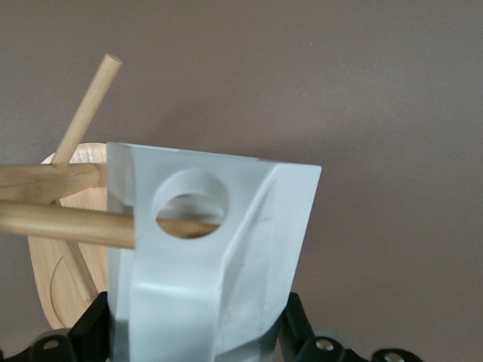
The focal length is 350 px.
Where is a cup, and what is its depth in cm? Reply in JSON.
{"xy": [203, 300], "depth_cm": 11.4}
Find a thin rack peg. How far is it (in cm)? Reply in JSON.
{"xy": [46, 222], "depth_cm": 9.9}
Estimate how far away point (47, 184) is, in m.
0.185
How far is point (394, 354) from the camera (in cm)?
10.4
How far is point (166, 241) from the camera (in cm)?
11.9
